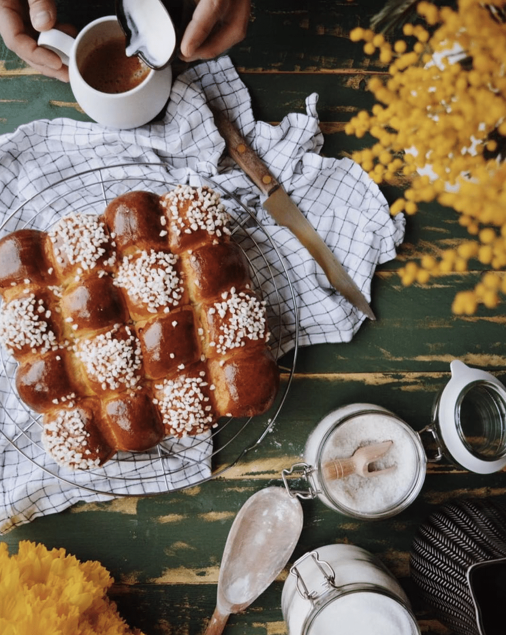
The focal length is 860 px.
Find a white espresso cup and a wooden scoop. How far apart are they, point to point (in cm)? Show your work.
White espresso cup: pixel (105, 101), depth: about 75.0 cm
Wooden scoop: pixel (358, 462), depth: about 74.7 cm
Offset across the image: about 38.2 cm
Depth offset = 75.0 - 74.7 = 0.3 cm
Straight-line distance = sqrt(offset across the image^2 + depth offset^2) = sqrt(38.2^2 + 0.3^2) = 38.2 cm
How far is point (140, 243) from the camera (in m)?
0.75
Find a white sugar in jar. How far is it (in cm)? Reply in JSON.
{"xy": [360, 485], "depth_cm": 76.6}
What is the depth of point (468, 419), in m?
0.80
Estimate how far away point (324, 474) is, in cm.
75.0
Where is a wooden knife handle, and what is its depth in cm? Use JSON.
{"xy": [245, 155], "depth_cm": 81.1}
